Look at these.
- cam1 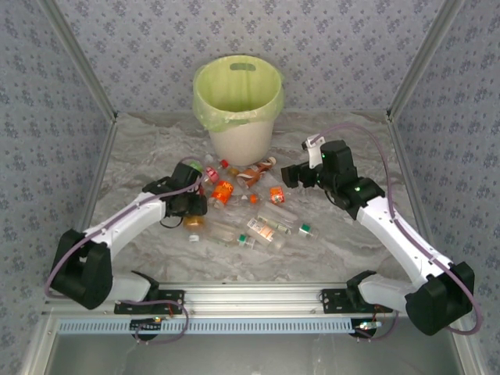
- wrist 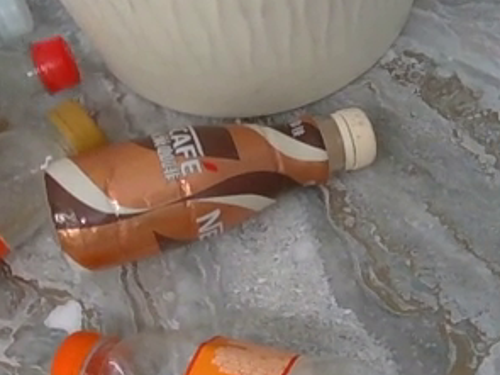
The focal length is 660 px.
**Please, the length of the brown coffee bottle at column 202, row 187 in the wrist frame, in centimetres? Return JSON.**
{"value_cm": 16.2}

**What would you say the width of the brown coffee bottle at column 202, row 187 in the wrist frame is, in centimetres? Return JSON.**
{"value_cm": 5.2}

